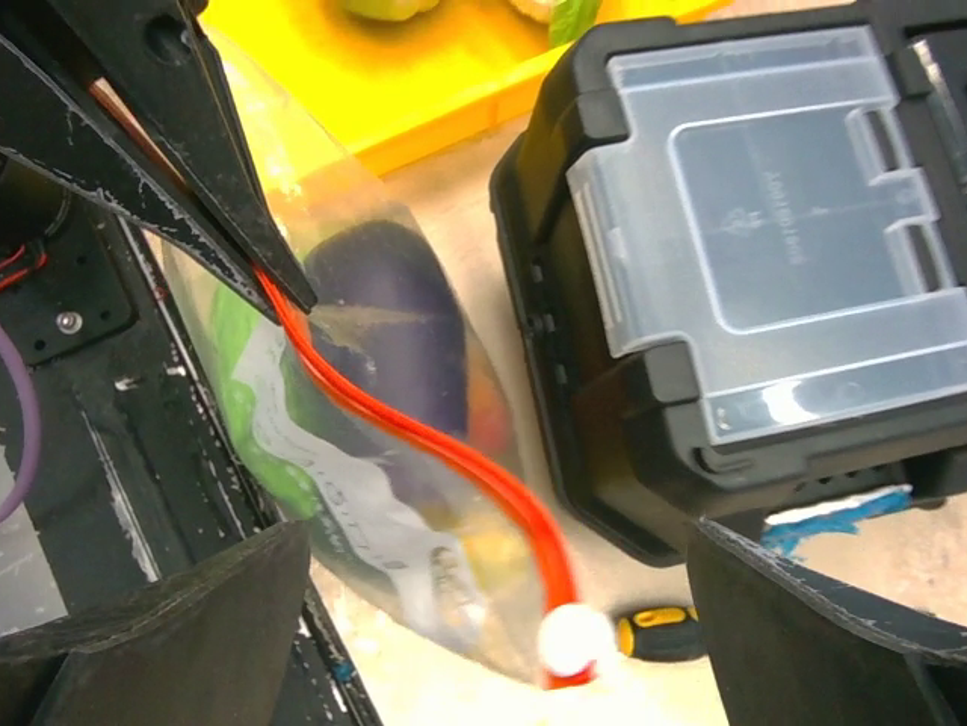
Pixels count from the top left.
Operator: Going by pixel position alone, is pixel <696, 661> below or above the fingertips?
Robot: Below
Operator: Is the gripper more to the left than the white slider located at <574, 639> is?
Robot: Yes
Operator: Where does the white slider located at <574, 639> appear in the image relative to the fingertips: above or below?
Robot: Below
